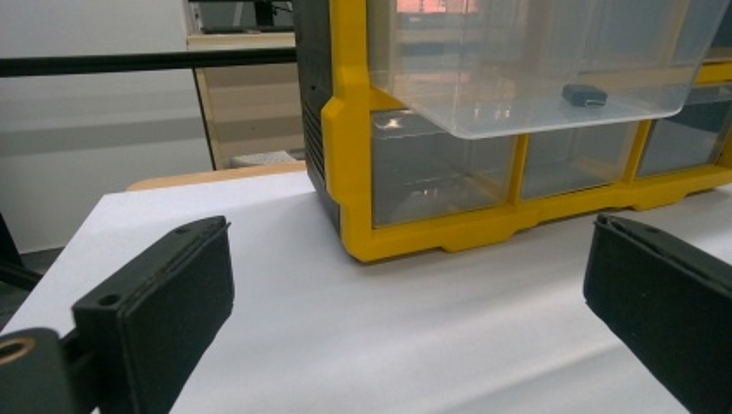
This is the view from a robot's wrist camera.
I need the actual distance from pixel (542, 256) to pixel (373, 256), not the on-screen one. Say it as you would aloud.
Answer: twelve centimetres
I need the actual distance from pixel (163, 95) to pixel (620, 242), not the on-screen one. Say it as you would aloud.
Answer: one hundred thirty-nine centimetres
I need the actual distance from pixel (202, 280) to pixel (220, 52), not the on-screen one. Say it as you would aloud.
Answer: one hundred four centimetres
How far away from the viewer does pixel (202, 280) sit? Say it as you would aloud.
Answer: seven centimetres
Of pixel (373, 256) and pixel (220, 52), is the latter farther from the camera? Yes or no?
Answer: yes
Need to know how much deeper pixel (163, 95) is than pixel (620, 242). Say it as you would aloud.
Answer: one hundred thirteen centimetres
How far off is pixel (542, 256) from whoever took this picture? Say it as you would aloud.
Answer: twenty-seven centimetres
